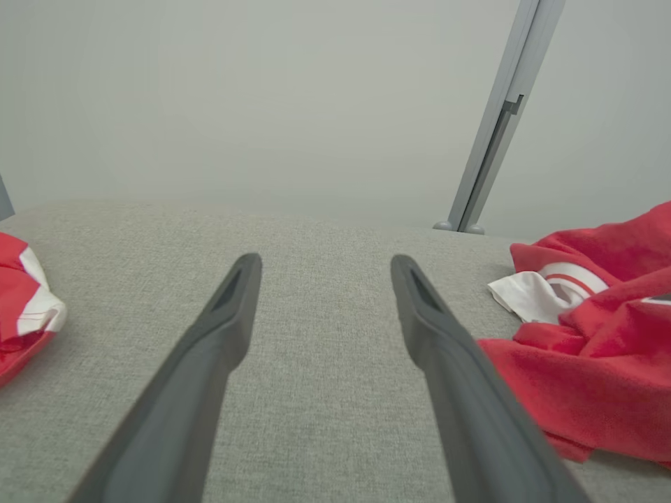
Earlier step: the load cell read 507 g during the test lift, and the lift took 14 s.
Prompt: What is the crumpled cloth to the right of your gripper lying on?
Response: The grey fabric-like surface

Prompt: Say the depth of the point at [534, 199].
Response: About 0.698 meters

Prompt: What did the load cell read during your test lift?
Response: 507 g

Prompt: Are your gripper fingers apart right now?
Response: Yes, they're apart.

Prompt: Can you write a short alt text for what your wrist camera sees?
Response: Two open gripper fingers over a grey fabric surface, with red and white cloth at either side.

